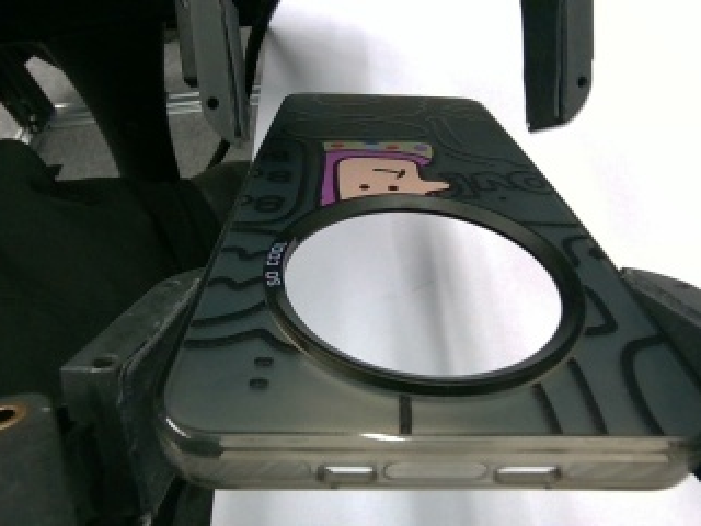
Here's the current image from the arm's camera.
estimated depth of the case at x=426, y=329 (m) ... 0.204
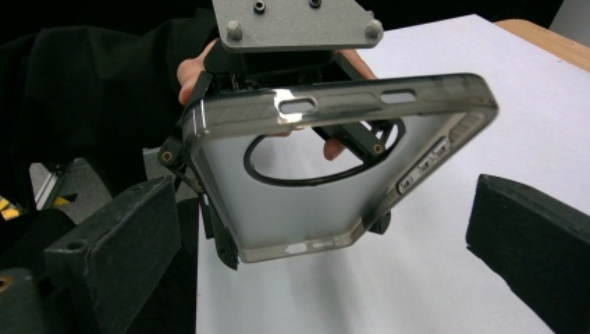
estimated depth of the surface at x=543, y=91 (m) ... 0.370
